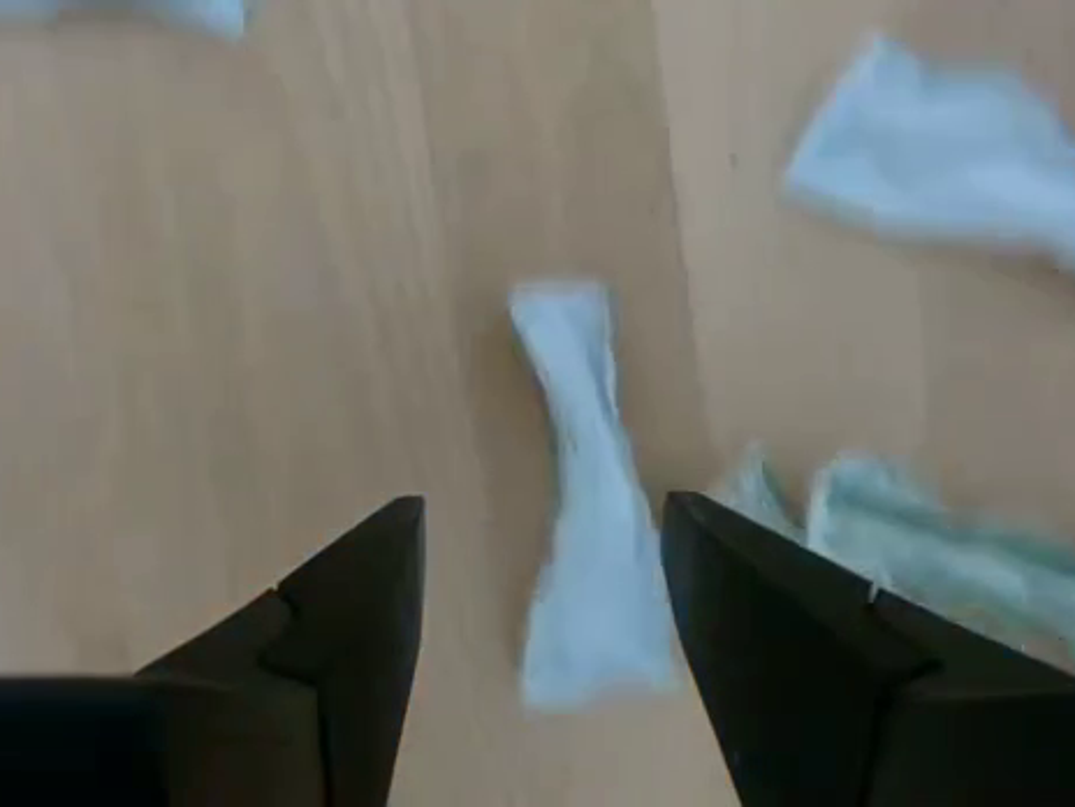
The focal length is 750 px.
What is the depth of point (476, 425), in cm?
15.2
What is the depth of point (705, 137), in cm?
14.6
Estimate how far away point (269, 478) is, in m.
0.154
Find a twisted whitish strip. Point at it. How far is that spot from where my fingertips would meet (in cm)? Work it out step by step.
Where the fingertips would meet: at (543, 520), depth ≈ 10.9 cm
Twisted whitish strip: at (587, 488), depth ≈ 15.3 cm
Forward = object depth − fingertip depth = 15.3 − 10.9 = 4.4 cm
Right of the fingertips ≈ 1.3 cm
Down from the fingertips ≈ 0.1 cm
Distance = √(forward² + right² + down²) = √(4.4² + 1.3² + 0.1²) = 4.6 cm
